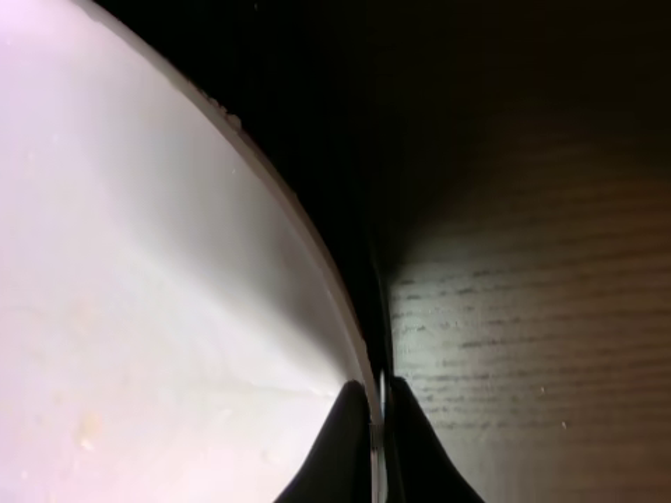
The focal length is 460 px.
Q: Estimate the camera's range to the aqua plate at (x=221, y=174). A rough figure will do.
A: no aqua plate in this image
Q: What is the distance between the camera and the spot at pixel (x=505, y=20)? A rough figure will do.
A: approx. 4 in
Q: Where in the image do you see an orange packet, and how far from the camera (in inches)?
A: no orange packet in this image
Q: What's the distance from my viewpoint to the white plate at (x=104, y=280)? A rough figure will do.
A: approx. 4 in
